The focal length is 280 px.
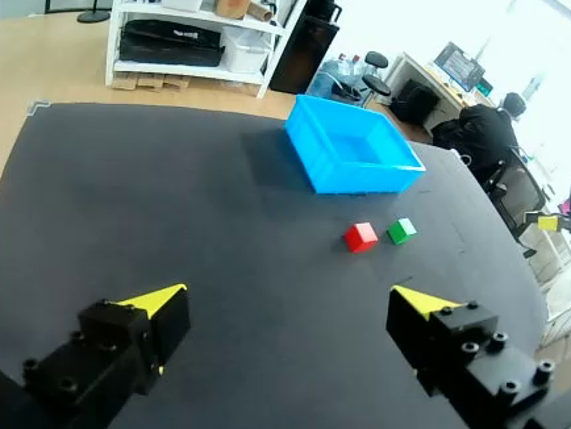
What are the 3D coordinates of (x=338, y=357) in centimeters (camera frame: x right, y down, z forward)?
(5.7, 15.6, 26.8)

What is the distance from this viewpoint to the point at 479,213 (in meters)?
0.646

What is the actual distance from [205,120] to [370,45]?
248.1 cm

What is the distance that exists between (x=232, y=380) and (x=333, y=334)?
12.3 centimetres

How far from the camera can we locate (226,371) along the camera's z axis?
21.6cm

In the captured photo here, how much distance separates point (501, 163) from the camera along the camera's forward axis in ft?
4.972

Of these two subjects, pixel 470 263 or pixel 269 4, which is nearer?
pixel 470 263

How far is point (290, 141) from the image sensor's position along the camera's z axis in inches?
18.42

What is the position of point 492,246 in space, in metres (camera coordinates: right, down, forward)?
(0.536, 0.098, 0.571)

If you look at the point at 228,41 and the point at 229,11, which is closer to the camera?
the point at 229,11

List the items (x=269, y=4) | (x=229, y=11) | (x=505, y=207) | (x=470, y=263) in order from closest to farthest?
(x=470, y=263), (x=229, y=11), (x=505, y=207), (x=269, y=4)

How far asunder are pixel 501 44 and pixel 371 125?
3.287 meters

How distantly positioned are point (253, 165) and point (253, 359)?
10.49 inches

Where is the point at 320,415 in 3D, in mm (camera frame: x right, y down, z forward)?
(33, 200, 220)

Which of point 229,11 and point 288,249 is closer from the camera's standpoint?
point 288,249

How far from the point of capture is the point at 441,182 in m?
0.642

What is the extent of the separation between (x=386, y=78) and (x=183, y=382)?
10.116ft

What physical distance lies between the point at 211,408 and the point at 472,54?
3916mm

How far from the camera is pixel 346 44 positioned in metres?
2.126

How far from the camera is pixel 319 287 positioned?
1.032 ft

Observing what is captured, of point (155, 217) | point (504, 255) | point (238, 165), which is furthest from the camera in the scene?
point (504, 255)

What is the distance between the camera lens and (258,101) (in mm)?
1886

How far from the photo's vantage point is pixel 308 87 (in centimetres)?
220.8
